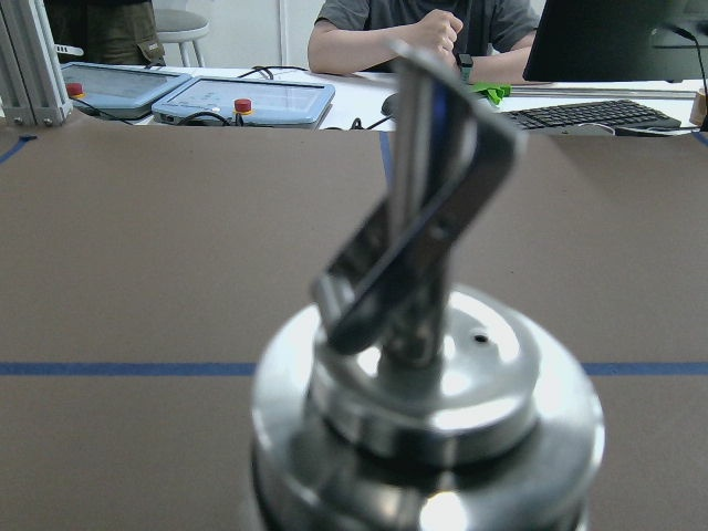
Is the distance from the camera to the spot at pixel column 402, row 224 smaller than the distance from the camera to the spot at pixel column 280, row 395?
Answer: yes
What's the camera depth reading for the spot at pixel column 332, row 179 in mm? Roughly is fine. Answer in a sentence.
Answer: I'd estimate 516 mm.
camera to the spot at pixel column 353, row 467 distance pls
Measure in mm. Roughly is fine. Tell me briefly.
Answer: Maybe 148 mm.
Could you estimate how far the spot at pixel column 3, row 360 is from the camera in mm? Roughly is fine. Tell me briefly.
Answer: Depth: 297 mm.
How much distance separates the camera from the spot at pixel column 502, row 483 in mm? Roughly is fine. Tell me briefly.
Answer: 141 mm.
does the spot at pixel column 349, row 441 exceed 200 mm in distance from the camera
Answer: no
need distance the spot at pixel column 349, row 441 to the spot at pixel column 502, row 483
Measure in mm. Roughly is fine. Tell me briefly.
Answer: Around 45 mm, point to point.
Judging from the image, how far is the spot at pixel column 332, row 179 from the spot at pixel column 353, row 467 in mm? Roughly is fine. Tell me briefly.
Answer: Roughly 396 mm in a straight line.
